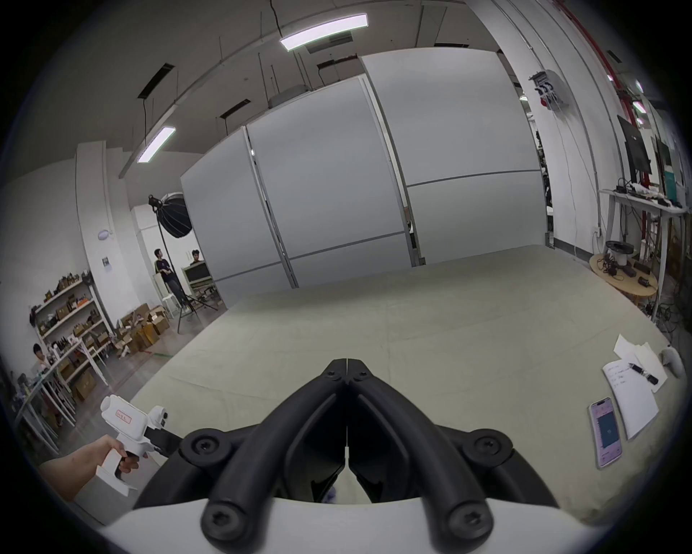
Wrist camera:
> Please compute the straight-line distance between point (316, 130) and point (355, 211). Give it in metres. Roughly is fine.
0.7m.
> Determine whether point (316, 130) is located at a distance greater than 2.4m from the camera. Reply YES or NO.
NO.
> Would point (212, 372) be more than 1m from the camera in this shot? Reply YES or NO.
NO.
